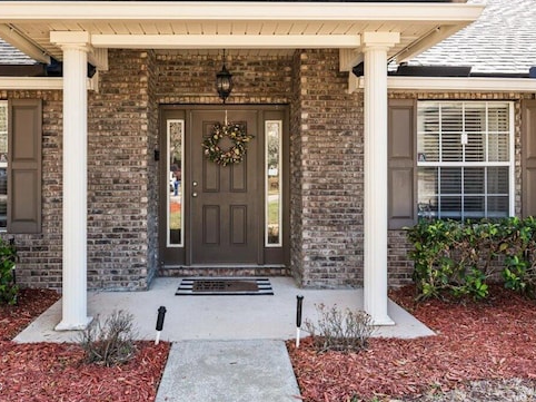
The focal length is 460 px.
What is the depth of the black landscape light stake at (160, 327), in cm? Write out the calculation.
Edges: (163, 305), (155, 344)
Actual size ~ 31.6 cm
Apparent size = sqrt((163 - 155)**2 + (344 - 305)**2) = 40 px
Distance = focal length * actual size / apparent size = 460 * 31.6 / 40 = 363.4 cm
